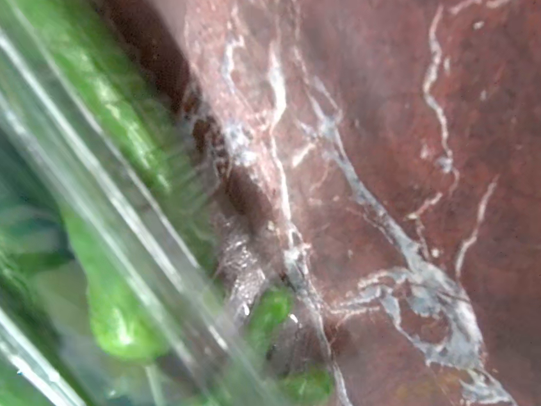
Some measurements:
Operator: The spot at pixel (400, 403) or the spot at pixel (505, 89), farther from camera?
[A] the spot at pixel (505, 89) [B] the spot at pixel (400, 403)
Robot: [B]
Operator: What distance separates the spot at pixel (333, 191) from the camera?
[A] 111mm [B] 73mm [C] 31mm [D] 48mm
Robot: [A]
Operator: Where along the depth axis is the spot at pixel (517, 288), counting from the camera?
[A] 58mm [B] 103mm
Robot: [B]
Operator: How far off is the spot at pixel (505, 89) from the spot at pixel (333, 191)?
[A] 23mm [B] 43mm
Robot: [B]
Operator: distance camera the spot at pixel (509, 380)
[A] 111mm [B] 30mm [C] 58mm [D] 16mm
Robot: [A]
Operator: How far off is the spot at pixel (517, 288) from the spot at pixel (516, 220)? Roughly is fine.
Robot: 17mm.
